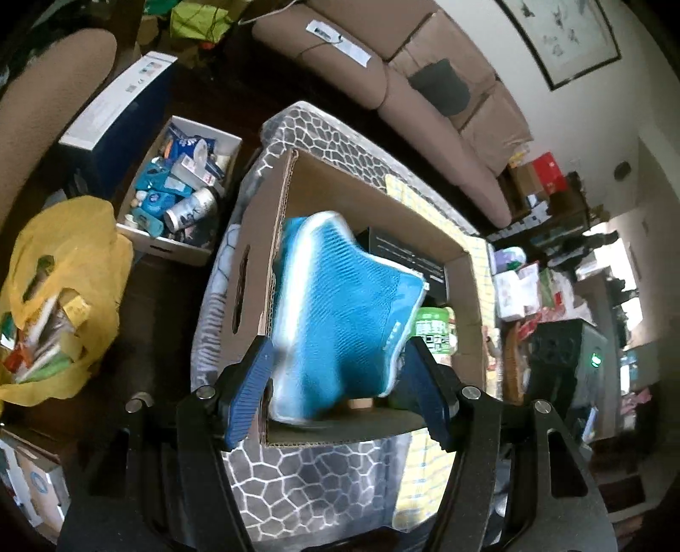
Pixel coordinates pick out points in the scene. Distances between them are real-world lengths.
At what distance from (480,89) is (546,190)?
4.005 feet

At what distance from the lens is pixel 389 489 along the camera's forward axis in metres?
0.324

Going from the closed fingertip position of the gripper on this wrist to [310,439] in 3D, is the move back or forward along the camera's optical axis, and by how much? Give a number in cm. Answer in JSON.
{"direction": "forward", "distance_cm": 2.7}

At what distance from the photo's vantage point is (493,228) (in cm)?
160.3

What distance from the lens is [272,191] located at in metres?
0.220

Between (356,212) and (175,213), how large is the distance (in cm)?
43.0

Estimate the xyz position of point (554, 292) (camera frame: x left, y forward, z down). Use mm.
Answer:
(-937, 848, 78)

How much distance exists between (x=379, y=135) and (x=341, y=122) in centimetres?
59.4

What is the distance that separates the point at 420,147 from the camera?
1.054 meters

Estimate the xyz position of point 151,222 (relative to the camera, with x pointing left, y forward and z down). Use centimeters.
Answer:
(41.0, 46.4, -11.5)

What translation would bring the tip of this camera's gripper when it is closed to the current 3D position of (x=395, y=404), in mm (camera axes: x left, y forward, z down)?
(-82, 205, 152)

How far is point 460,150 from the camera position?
120.5 cm

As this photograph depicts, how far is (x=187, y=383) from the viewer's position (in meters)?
0.530

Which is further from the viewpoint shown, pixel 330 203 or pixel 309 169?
pixel 330 203

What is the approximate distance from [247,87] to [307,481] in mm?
1248

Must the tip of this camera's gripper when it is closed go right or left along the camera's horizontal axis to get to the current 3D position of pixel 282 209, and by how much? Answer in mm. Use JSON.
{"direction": "left", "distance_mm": 42}

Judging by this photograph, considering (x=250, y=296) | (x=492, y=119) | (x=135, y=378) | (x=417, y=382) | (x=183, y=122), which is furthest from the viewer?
(x=492, y=119)

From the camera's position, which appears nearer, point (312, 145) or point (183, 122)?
point (312, 145)

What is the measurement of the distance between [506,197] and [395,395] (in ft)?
6.105

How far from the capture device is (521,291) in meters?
0.772

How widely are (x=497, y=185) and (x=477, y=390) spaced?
1.948 meters

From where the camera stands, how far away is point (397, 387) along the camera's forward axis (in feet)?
1.107

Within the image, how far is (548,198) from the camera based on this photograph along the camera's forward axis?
178.2 centimetres

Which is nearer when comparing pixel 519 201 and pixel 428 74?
pixel 428 74

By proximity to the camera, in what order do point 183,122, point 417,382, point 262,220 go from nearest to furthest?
point 417,382 → point 262,220 → point 183,122

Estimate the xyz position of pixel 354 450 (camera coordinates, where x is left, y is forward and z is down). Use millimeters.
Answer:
(-24, 321, 259)

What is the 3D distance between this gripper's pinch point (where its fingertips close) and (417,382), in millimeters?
48
